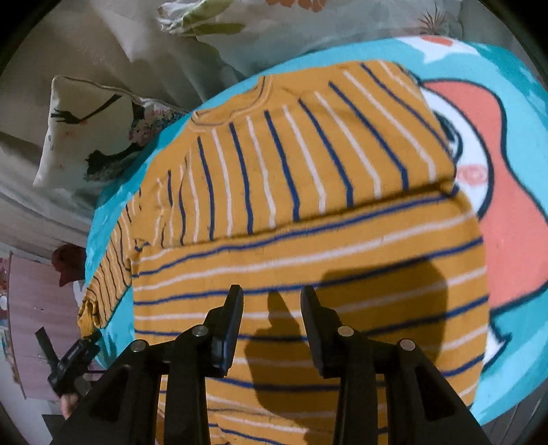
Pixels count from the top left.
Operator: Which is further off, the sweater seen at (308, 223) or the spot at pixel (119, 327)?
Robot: the spot at pixel (119, 327)
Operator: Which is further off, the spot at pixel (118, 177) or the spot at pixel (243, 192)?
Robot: the spot at pixel (118, 177)
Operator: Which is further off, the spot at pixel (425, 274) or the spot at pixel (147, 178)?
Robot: the spot at pixel (147, 178)
